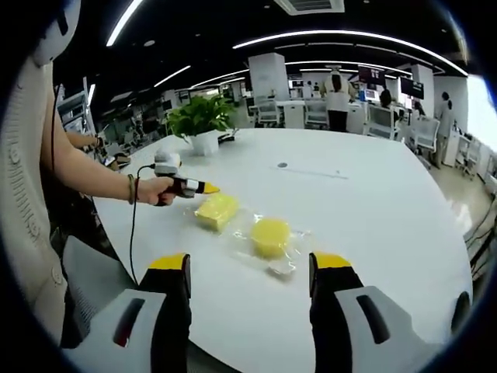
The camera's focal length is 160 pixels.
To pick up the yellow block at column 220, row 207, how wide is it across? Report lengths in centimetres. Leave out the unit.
9.6
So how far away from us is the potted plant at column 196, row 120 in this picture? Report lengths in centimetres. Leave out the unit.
67.1
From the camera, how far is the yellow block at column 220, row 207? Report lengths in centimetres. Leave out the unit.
39.0
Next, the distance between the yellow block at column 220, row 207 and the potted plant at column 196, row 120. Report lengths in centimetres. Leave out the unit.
47.3
